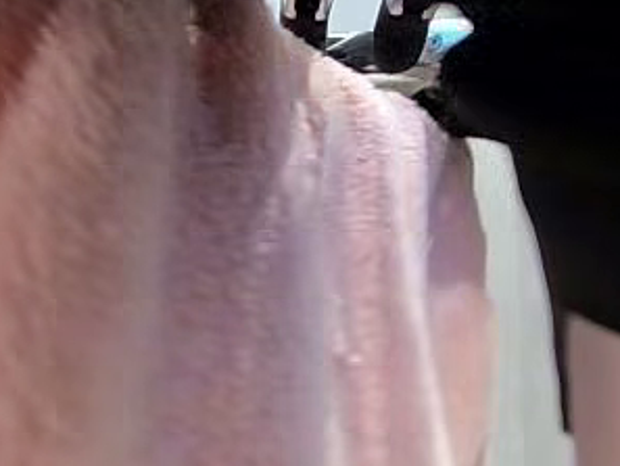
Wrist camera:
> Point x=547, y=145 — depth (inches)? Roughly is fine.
Around 3 in
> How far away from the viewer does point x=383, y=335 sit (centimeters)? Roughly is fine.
Around 19 cm
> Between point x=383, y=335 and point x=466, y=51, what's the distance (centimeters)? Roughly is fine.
Around 13 cm
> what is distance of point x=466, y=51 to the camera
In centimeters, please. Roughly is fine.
Around 7 cm
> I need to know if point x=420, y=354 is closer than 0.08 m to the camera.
No
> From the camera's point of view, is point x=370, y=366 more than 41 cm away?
No
